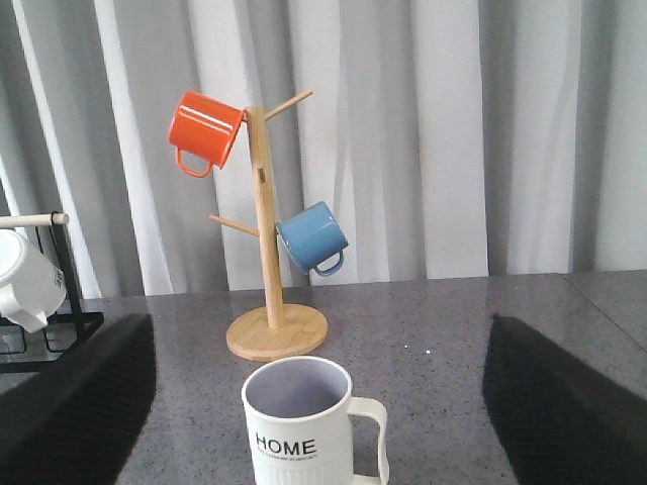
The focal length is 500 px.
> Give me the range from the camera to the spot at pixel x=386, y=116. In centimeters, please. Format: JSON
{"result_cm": 72.2}
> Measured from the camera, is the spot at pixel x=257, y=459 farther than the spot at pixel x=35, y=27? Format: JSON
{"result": false}
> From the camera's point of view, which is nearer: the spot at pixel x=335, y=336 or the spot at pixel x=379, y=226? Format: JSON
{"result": "spot at pixel x=335, y=336"}
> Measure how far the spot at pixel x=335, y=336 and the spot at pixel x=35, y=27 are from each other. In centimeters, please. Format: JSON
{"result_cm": 59.3}
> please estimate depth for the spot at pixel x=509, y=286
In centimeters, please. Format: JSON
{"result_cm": 74.5}
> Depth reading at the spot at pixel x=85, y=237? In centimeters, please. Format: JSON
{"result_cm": 79.9}
